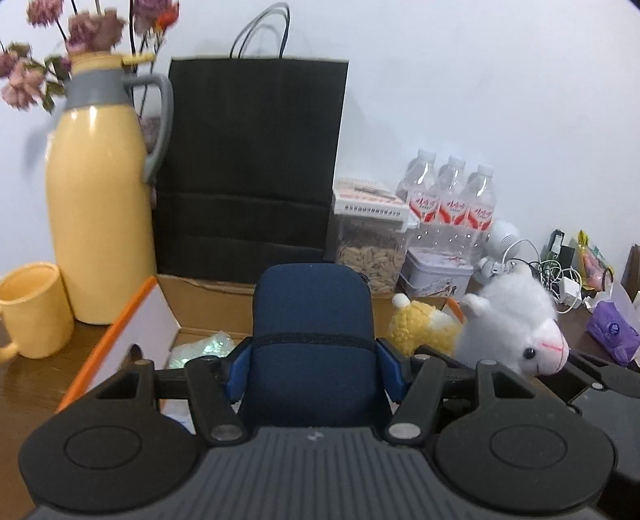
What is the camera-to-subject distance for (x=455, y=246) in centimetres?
52.4

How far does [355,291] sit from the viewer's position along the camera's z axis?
0.439 feet

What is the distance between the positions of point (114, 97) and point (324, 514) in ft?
1.206

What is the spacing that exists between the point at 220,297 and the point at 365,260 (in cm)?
21.7

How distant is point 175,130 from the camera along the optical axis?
1.198 feet

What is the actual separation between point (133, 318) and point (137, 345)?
0.080ft

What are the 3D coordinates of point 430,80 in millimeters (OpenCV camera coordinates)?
(195, -318, 446)

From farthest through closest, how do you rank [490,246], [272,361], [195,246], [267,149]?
[490,246] → [195,246] → [267,149] → [272,361]

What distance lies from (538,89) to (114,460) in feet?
2.506

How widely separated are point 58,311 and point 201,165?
0.881ft

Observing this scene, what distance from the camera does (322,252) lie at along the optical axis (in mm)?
436

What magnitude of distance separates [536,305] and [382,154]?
0.435m

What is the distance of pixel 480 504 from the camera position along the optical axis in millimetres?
34

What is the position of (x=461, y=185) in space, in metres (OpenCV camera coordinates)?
(0.260, -0.139, 0.506)

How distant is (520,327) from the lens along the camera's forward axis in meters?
0.118

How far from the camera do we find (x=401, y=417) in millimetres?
64

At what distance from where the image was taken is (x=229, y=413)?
0.065 meters

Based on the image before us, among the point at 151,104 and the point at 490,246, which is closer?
the point at 151,104

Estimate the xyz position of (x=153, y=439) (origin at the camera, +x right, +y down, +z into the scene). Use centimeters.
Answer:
(-3.5, 3.8, 4.9)

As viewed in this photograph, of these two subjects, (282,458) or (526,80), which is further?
(526,80)

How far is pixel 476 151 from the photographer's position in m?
0.502

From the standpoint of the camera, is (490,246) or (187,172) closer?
(187,172)

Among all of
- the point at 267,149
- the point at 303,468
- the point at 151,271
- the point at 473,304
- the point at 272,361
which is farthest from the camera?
the point at 267,149
